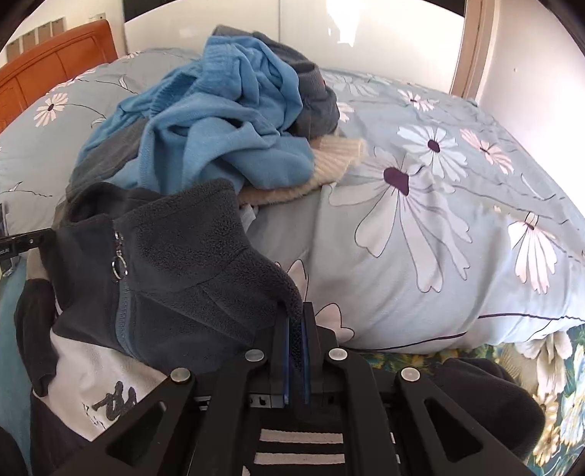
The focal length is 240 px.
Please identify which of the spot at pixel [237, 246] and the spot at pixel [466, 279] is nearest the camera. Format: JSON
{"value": "spot at pixel [237, 246]"}

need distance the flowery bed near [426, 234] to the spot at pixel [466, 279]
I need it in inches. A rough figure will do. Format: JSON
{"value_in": 2}

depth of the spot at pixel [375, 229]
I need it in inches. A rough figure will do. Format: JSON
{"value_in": 8}

